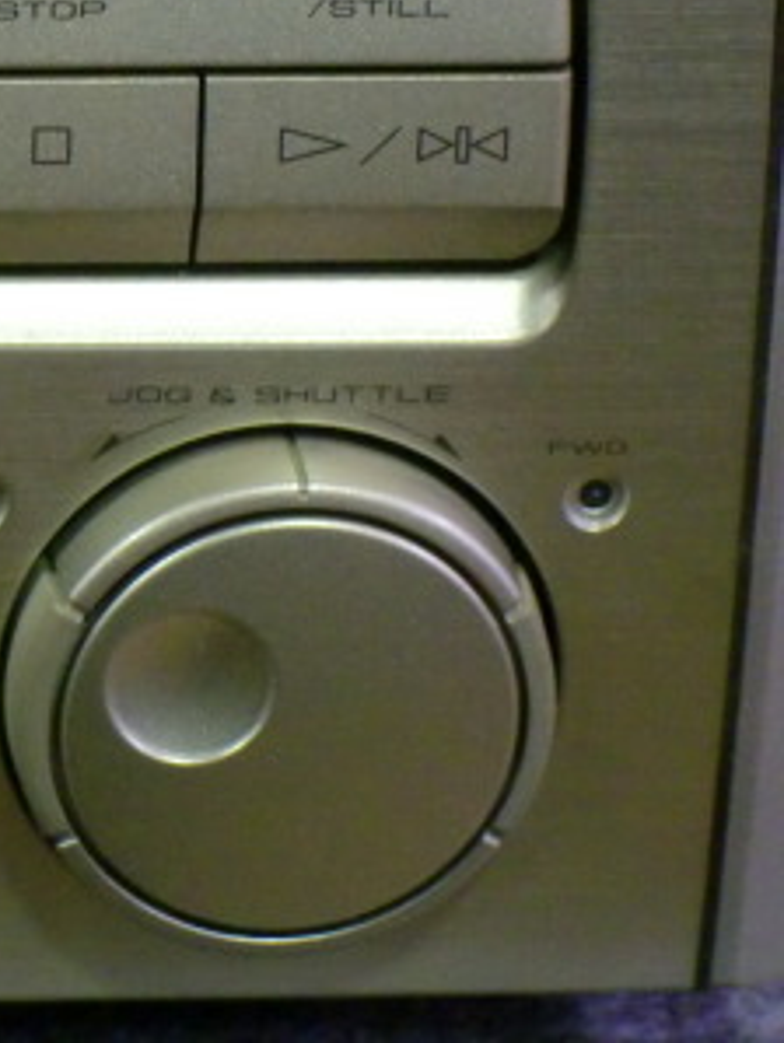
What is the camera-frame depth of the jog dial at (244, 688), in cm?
57.1
